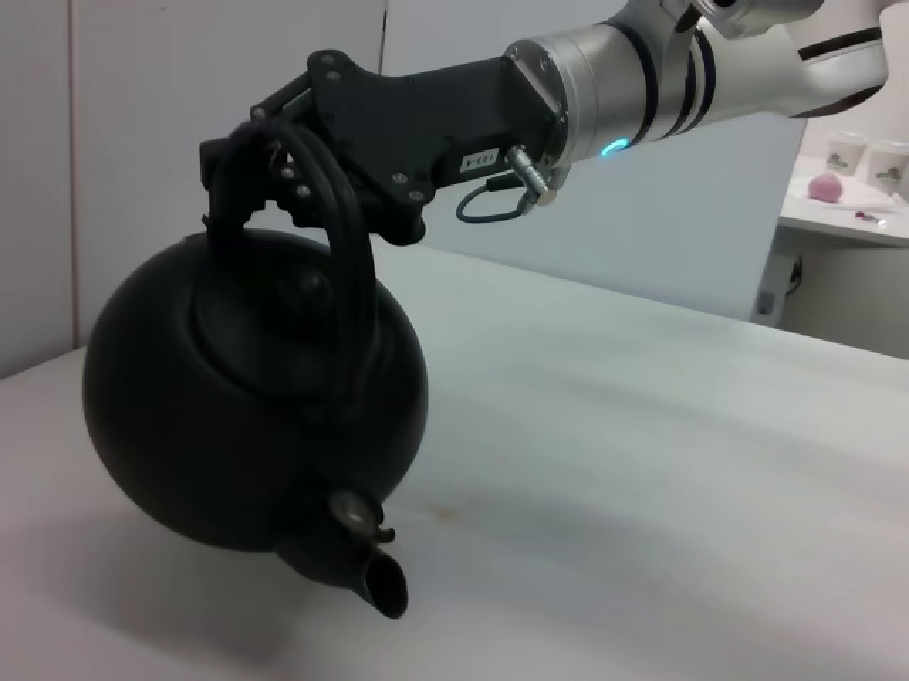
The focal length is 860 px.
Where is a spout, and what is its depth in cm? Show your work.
Pixel: (320, 552)
Edges: (337, 586), (358, 542)
Size in the image = sqrt((358 - 337)^2 + (586 - 542)^2) = 49 px
True size ≈ 1.6 cm
Distance from the camera = focal length * true size / size in the image = 860 * 1.6 / 49 = 28.1 cm
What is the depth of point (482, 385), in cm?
58.0
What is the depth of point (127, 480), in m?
0.298
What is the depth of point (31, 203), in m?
0.489
